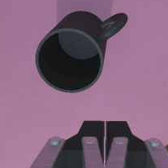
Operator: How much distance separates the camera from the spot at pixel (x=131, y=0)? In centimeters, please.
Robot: Looking through the camera, the spot at pixel (x=131, y=0) is about 36.9 cm away.
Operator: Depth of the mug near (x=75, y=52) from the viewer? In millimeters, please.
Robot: The mug near (x=75, y=52) is at a depth of 403 mm.
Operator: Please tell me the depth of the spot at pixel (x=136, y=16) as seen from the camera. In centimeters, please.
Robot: From the viewpoint of this photo, the spot at pixel (x=136, y=16) is 37.7 cm away.
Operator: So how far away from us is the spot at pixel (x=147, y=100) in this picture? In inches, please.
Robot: In this image, the depth of the spot at pixel (x=147, y=100) is roughly 16.7 in.
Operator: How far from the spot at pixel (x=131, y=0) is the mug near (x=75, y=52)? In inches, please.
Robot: distance from the mug near (x=75, y=52) to the spot at pixel (x=131, y=0) is roughly 4.1 in
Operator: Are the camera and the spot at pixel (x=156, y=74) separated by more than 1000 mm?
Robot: No.
